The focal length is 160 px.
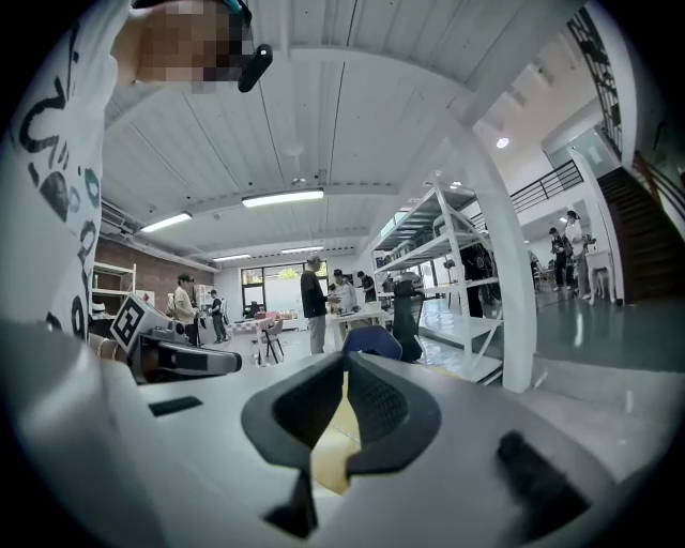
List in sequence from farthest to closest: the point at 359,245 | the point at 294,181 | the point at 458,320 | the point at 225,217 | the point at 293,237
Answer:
1. the point at 359,245
2. the point at 293,237
3. the point at 225,217
4. the point at 294,181
5. the point at 458,320

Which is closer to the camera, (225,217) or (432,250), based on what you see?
(432,250)

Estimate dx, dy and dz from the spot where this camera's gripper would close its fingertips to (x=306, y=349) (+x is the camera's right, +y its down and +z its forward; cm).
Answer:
(-83.1, 158.4, 318.7)

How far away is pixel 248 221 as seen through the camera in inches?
125.36

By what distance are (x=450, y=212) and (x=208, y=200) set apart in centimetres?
353.0

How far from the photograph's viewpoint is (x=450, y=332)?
129.5 centimetres

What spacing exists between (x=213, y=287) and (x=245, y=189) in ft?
13.077

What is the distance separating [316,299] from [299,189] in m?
1.552

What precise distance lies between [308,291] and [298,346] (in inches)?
81.91

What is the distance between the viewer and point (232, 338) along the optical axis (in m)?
2.396

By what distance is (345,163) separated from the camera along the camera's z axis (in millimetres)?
2093

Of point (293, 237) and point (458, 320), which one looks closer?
point (458, 320)

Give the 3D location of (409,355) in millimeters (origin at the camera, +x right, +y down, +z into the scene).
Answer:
(587, 743, 1329)

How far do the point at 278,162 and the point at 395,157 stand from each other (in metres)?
1.678

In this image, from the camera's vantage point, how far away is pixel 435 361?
1702mm

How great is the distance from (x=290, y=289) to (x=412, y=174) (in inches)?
159.01

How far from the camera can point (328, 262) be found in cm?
489.4

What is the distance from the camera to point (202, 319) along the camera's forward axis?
381.7 cm

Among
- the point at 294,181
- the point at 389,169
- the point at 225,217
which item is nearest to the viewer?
the point at 294,181

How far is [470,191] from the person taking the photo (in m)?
1.265

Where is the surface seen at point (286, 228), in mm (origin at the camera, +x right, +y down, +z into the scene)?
(-1485, -1166, 3869)

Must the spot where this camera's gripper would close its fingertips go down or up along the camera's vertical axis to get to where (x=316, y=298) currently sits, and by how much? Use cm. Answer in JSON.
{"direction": "down", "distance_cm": 26.8}

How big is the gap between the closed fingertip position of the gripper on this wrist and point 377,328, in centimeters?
119.2

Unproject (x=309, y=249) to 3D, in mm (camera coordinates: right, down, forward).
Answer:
(-1019, -714, 4581)

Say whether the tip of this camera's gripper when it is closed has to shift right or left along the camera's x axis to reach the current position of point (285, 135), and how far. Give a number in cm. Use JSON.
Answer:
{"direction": "left", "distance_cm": 69.5}

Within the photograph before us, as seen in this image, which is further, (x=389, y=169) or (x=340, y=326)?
(x=340, y=326)

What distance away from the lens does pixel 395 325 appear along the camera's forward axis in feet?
5.964
